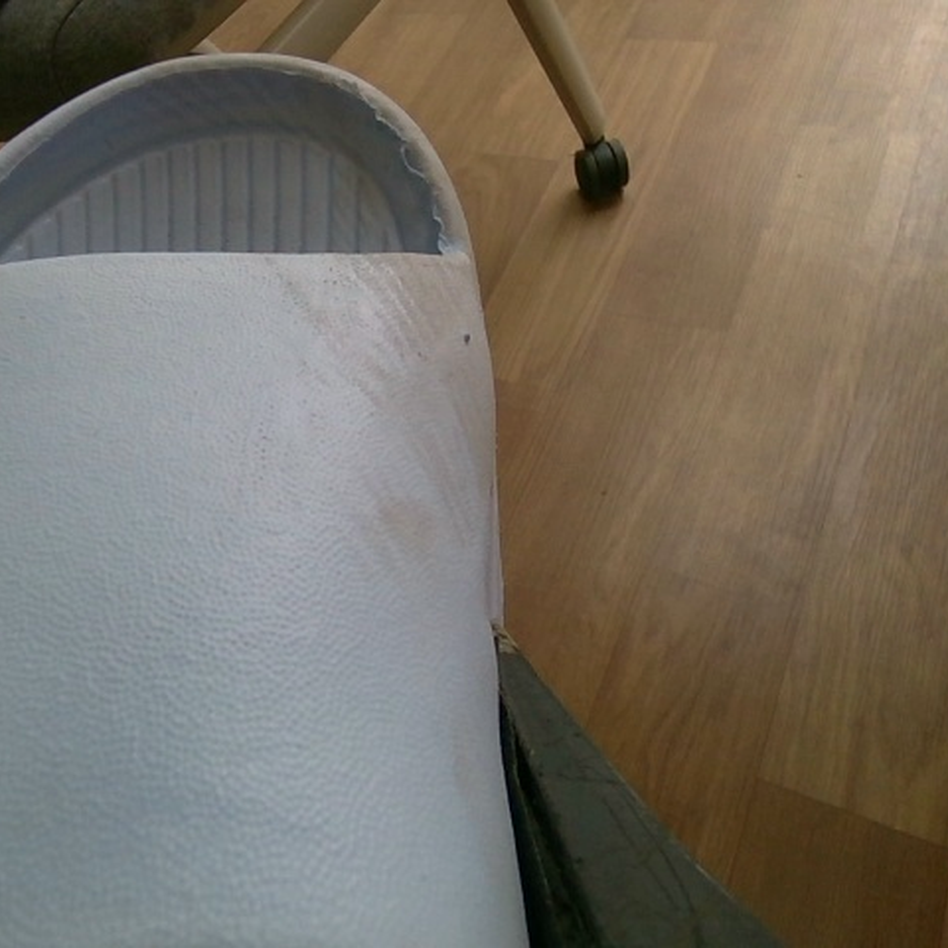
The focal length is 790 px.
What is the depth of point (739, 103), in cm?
77.9
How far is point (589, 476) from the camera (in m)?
0.622
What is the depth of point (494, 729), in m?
0.071
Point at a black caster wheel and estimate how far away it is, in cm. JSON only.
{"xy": [599, 162], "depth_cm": 73.1}
